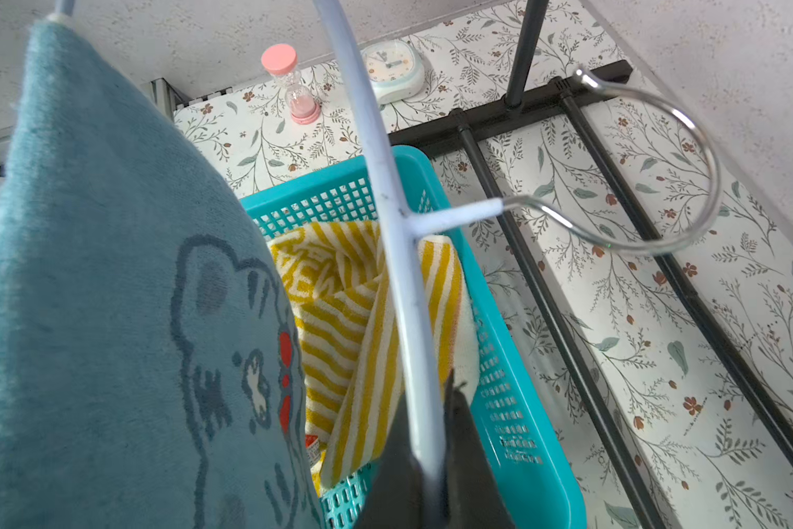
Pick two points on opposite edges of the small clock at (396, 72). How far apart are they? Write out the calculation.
True span ≈ 9.5 cm
Endpoints: (387, 40), (404, 98)
Span in the image = √((404 − 387)² + (98 − 40)²) = 60 px
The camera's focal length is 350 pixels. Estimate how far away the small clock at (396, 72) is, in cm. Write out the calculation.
Depth = focal length × true span / span in the image = 350 × 9.5 / 60 = 55.4 cm
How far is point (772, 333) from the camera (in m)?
0.40
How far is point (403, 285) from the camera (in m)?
0.08
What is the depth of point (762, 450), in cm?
34.9
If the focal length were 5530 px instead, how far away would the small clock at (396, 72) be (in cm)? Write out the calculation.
Depth = focal length × true span / span in the image = 5530 × 9.5 / 60 = 875.6 cm
